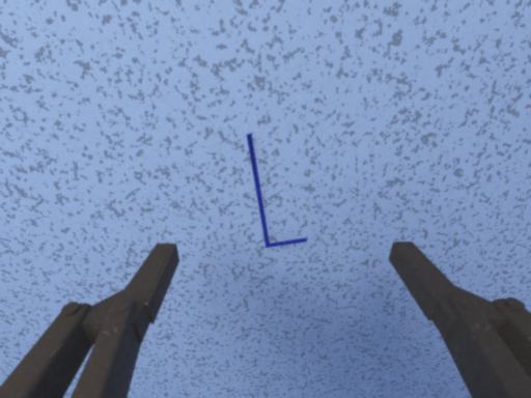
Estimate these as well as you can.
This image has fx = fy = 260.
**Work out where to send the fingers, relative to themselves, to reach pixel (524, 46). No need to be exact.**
12 cm right / 8 cm up / 6 cm forward

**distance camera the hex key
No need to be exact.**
16 cm

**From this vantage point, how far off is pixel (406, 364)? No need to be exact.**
25 cm

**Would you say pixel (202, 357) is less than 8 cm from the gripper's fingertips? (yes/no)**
no

